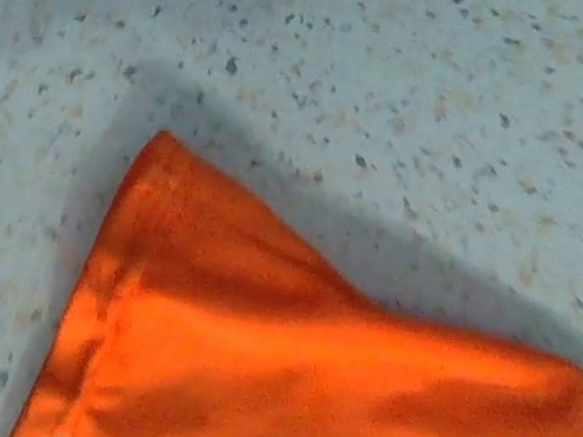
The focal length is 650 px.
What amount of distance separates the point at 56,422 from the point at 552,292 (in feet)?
0.478

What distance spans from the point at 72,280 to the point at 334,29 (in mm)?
99

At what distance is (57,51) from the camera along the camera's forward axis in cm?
16.7

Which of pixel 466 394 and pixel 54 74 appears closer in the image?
pixel 54 74

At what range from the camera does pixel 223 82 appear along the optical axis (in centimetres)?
17.8

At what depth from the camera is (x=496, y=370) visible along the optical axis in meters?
0.186

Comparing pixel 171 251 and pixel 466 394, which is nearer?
pixel 171 251

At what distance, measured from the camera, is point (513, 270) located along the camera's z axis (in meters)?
0.198

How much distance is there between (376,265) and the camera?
0.619 ft

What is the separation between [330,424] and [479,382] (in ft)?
0.140

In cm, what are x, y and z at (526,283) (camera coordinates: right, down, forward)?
(6.8, 1.9, 19.9)

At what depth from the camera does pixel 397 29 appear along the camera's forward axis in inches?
7.43

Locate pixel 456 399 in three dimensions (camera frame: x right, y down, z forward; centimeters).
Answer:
(4.6, 5.1, 18.8)

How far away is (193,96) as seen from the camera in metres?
0.176

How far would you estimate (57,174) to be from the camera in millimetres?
168

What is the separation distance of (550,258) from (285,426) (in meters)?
0.092

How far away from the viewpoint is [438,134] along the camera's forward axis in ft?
0.630

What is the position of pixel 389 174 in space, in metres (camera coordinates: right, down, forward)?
(0.027, -0.012, 0.189)

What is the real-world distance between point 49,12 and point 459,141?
0.119 meters

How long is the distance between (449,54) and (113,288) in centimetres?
11.5
